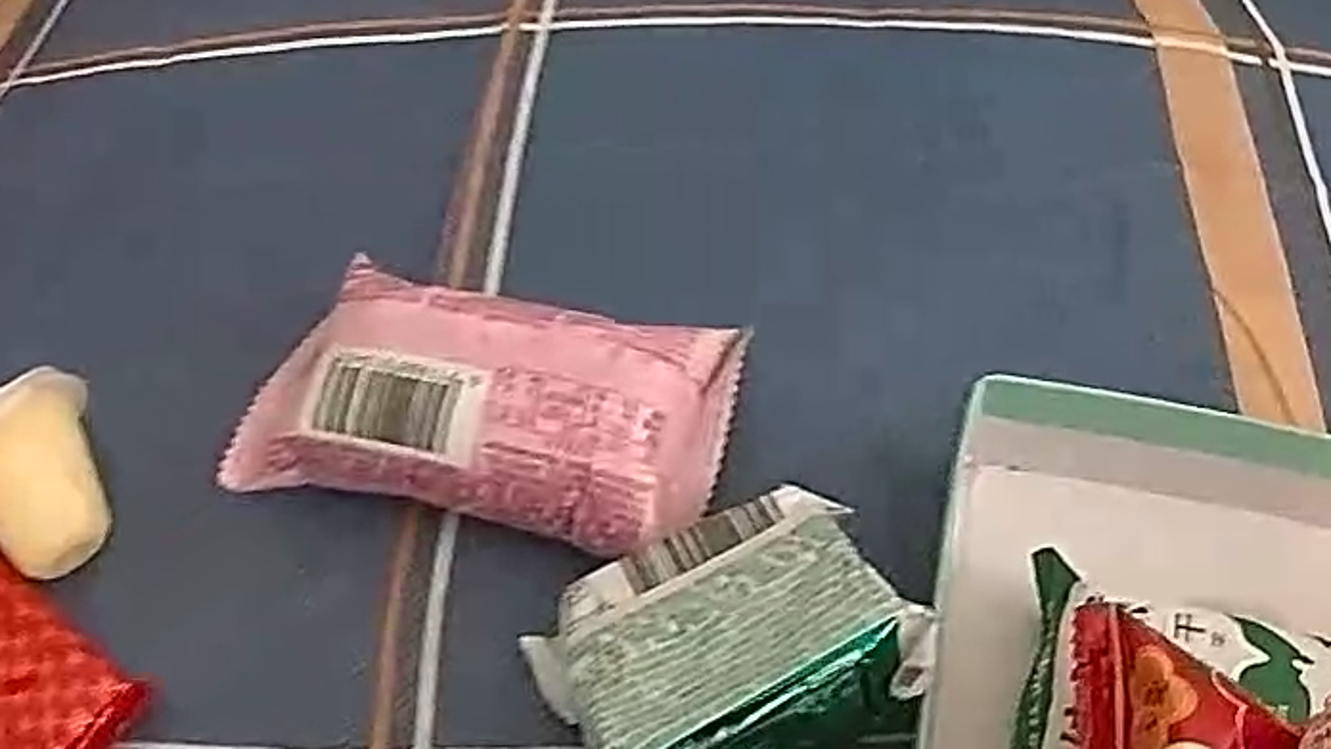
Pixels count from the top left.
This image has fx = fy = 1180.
> On a mirror-reversed display of this view, which side of the pink packet at pixel (495, 424) would the green packet at pixel (730, 675) show up on, right or left?
left
> Would moving the gripper leftward in the image take it from the green packet at pixel (730, 675) toward the pink packet at pixel (495, 424)?
yes
